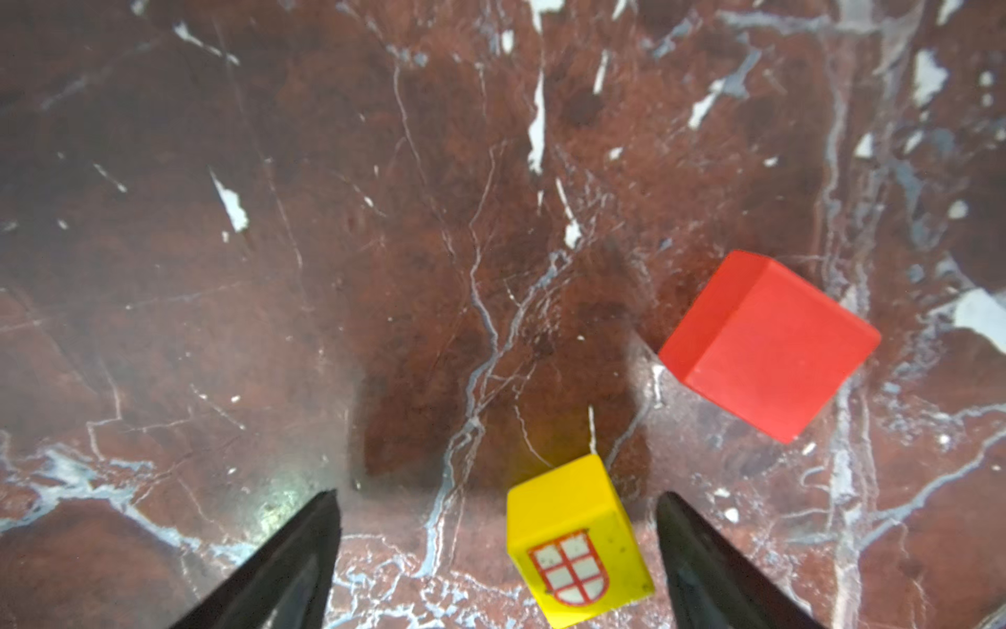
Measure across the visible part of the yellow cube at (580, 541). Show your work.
True span ≈ 3.0 cm
Endpoints: (518, 569), (629, 520)
Span in the image = √((629 − 518)² + (569 − 520)²) = 121 px
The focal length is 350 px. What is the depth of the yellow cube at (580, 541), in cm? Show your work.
Depth = focal length × true span ÷ span in the image = 350 × 3.0 ÷ 121 = 8.7 cm
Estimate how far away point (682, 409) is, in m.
0.096
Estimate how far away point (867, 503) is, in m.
0.103
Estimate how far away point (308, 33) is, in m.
0.075
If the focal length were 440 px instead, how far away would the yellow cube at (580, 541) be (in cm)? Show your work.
Depth = focal length × true span ÷ span in the image = 440 × 3.0 ÷ 121 = 10.9 cm
